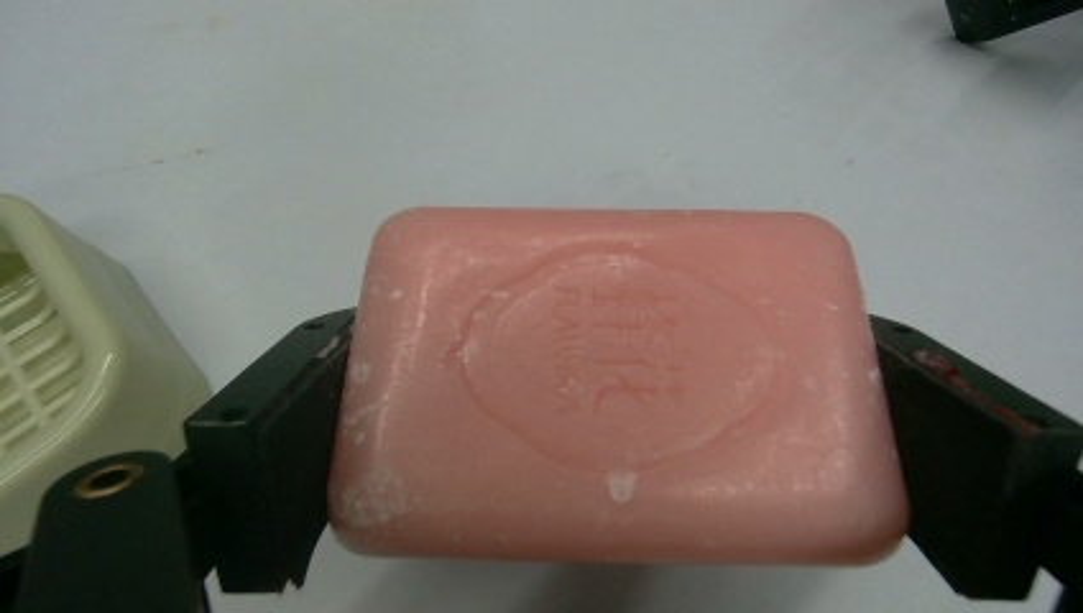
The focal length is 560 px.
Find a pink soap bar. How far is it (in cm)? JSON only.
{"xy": [614, 407], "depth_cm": 7.1}
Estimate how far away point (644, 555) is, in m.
0.067
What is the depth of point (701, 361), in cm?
7.4
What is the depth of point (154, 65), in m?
0.207
